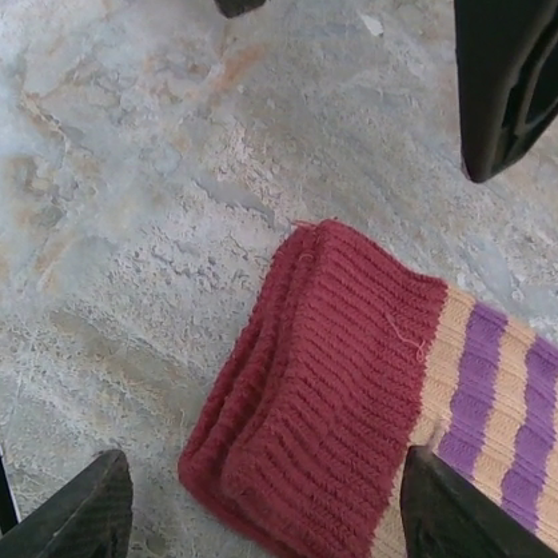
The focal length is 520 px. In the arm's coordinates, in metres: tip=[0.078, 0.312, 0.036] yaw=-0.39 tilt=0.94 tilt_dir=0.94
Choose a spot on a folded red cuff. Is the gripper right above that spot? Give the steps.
Folded red cuff: pixel (338, 386)
Spot straight below the gripper: (250, 482)
Gap right in the image ≈ 0.021 m
Gap up in the image ≈ 0.022 m
Image right, in the arm's axes = (cos(yaw), sin(yaw)) = (cos(-0.39), sin(-0.39)) = (0.925, -0.380)
Image up, in the arm's axes = (-sin(yaw), cos(yaw)) = (0.380, 0.925)
Move = gap right × image right + gap up × image up = 0.021 × (0.925, -0.380) + 0.022 × (0.380, 0.925) = (0.028, 0.012) m
Target = tip + move = (0.078, 0.312) + (0.028, 0.012) = (0.106, 0.324) m
Length of the move = √(0.028² + 0.012²) = 0.030 m
Lined up (within 0.02 m)? 0.030 ≥ 0.02, so no
